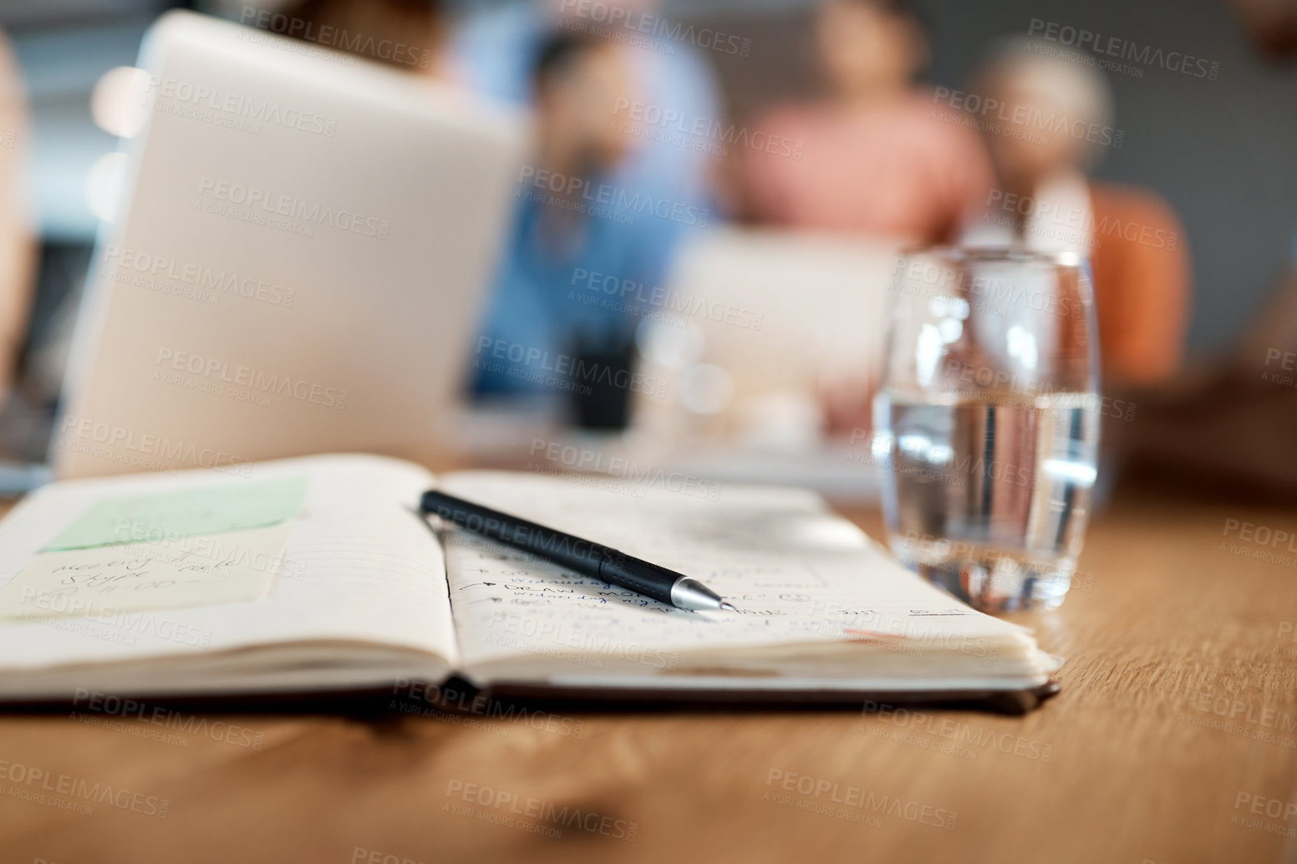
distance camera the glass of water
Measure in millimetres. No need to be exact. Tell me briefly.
Somewhere near 315 millimetres.
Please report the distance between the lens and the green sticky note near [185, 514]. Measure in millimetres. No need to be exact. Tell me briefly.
About 319 millimetres.
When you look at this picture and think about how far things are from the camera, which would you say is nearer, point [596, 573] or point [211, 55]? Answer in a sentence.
Point [596, 573] is nearer the lens.
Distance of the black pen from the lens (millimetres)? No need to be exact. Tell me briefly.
Roughly 286 millimetres.
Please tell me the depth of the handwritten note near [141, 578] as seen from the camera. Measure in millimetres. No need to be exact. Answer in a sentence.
It's 266 millimetres away.
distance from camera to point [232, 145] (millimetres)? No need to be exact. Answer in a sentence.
Point [232, 145] sits about 427 millimetres away.
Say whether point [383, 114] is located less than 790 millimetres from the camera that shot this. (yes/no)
yes
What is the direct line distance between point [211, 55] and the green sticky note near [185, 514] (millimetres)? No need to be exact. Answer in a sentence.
I get 182 millimetres.
